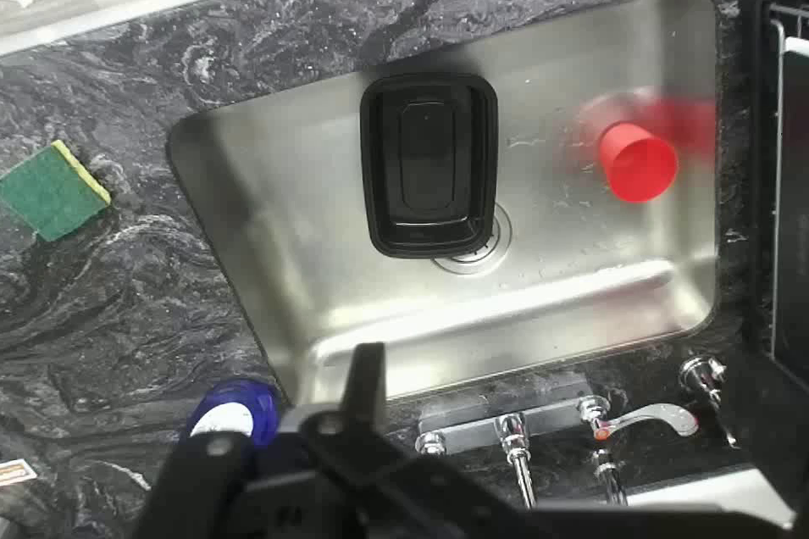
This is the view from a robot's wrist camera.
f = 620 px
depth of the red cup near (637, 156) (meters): 0.673
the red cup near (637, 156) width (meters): 0.091
